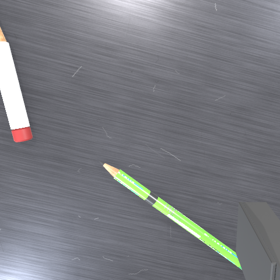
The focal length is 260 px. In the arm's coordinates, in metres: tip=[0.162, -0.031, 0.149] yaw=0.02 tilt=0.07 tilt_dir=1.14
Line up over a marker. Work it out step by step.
Marker: at (7, 79)
Spot straight below the gripper: (131, 168)
Error right in the picture ≈ -0.076 m
Error up in the picture ≈ 0.064 m
Picture right, in the arm's axes = (cos(yaw), sin(yaw)) = (cos(0.02), sin(0.02)) = (1.000, 0.020)
Picture up, in the arm's axes = (-sin(yaw), cos(yaw)) = (-0.020, 1.000)
Move = error right · picture right + error up · picture up = -0.076 · (1.000, 0.020) + 0.064 · (-0.020, 1.000) = (-0.077, 0.062) m
Goal = tip + move = (0.162, -0.031) + (-0.077, 0.062) = (0.085, 0.031) m
Distance to move = √((-0.077)² + 0.062²) = 0.099 m
Lined up before the move (within 0.02 m)? 0.099 ≥ 0.02, so no
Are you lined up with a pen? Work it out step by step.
Pen: at (172, 213)
Spot straight below the gripper: (131, 168)
Error right in the picture ≈ 0.029 m
Error up in the picture ≈ -0.033 m
Picture right, in the arm's axes = (cos(yaw), sin(yaw)) = (cos(0.02), sin(0.02)) = (1.000, 0.020)
Picture up, in the arm's axes = (-sin(yaw), cos(yaw)) = (-0.020, 1.000)
Move = error right · picture right + error up · picture up = 0.029 · (1.000, 0.020) + (-0.033) · (-0.020, 1.000) = (0.030, -0.032) m
Goal = tip + move = (0.162, -0.031) + (0.030, -0.032) = (0.192, -0.063) m
Distance to move = √(0.030² + (-0.032)²) = 0.044 m
Lined up (within 0.02 m)? 0.044 ≥ 0.02, so no
